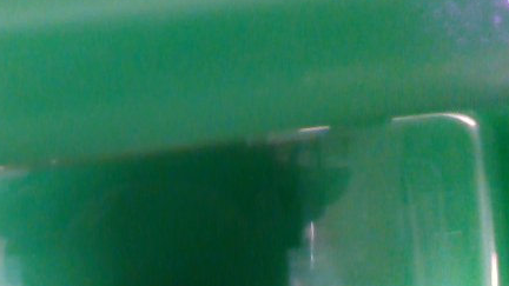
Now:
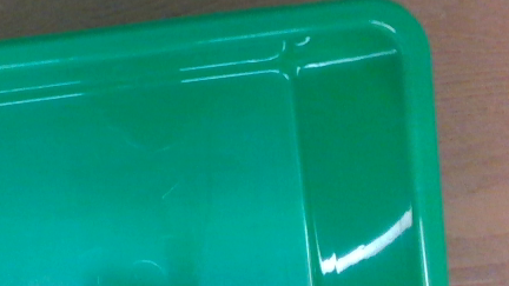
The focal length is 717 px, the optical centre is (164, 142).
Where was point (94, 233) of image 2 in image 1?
out of view
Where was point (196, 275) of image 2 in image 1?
out of view
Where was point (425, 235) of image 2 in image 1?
out of view
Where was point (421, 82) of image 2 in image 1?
out of view
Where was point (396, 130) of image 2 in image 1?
out of view
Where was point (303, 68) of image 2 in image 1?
out of view
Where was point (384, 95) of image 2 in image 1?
out of view
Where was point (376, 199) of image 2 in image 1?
out of view
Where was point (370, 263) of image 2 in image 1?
out of view
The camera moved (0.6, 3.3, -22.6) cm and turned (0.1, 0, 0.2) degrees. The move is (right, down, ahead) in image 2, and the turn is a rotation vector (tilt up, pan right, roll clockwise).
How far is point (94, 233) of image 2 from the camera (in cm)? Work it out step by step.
Match in image 1: out of view, so can't triangulate
Depth by eye ≈ 41.2 cm
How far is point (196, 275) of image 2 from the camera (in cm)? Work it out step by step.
Match in image 1: out of view, so can't triangulate
Depth by eye ≈ 41.7 cm
